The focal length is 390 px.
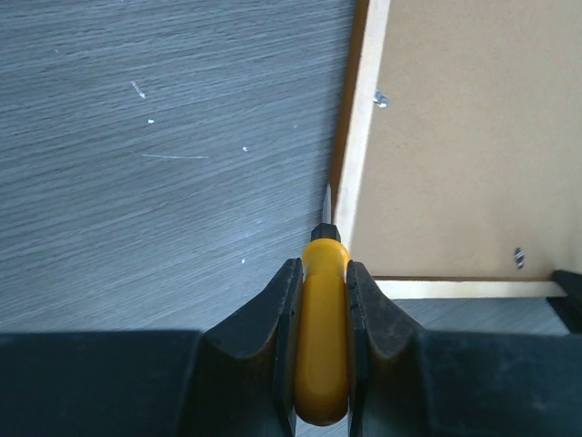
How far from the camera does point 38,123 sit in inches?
8.45

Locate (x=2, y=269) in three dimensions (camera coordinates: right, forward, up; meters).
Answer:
(-0.153, 0.222, -0.027)

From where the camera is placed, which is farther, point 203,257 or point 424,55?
point 424,55

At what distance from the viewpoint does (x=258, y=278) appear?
0.890 feet

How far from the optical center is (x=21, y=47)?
0.678 feet

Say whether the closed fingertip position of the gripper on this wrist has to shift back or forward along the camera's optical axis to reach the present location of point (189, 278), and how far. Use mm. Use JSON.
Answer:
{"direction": "forward", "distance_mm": 107}

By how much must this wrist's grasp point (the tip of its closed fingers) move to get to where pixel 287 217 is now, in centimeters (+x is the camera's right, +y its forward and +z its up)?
(-1.3, 12.1, 2.0)

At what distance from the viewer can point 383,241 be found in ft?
0.973

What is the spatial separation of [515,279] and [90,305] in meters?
0.351

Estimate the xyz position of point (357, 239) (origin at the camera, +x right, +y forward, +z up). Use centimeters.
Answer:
(5.0, 28.9, -1.6)

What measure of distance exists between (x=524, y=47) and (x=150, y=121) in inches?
11.63

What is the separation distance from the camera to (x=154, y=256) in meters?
0.246

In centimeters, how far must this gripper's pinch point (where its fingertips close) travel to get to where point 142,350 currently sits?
11.7

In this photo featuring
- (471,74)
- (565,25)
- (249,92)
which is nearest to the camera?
(249,92)

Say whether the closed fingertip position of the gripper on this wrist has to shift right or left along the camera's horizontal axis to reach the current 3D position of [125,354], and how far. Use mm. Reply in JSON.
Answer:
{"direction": "left", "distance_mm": 26}

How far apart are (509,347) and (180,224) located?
23.2 cm

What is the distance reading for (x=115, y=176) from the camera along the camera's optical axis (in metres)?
0.231

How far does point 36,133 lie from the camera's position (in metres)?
0.215

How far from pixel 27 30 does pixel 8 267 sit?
4.79 inches

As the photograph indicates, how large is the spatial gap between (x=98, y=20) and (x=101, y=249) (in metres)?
0.124

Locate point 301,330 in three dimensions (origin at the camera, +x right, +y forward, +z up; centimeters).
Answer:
(0.3, 10.7, -3.1)

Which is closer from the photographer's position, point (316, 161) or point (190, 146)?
point (190, 146)

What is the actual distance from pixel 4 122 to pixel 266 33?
0.148 metres

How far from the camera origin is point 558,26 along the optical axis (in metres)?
0.315

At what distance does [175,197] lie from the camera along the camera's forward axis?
24.4 cm

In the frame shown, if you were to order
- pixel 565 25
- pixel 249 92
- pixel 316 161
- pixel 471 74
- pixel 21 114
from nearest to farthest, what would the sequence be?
pixel 21 114 → pixel 249 92 → pixel 316 161 → pixel 471 74 → pixel 565 25

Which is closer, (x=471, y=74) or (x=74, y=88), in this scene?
(x=74, y=88)
